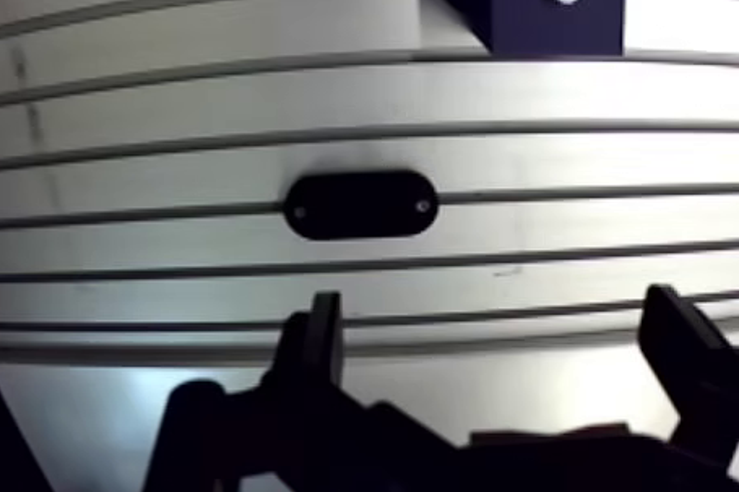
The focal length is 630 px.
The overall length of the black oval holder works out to four inches.
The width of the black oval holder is two inches.
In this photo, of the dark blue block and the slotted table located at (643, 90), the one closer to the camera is the dark blue block.
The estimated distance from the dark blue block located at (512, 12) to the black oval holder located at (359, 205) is seven inches.
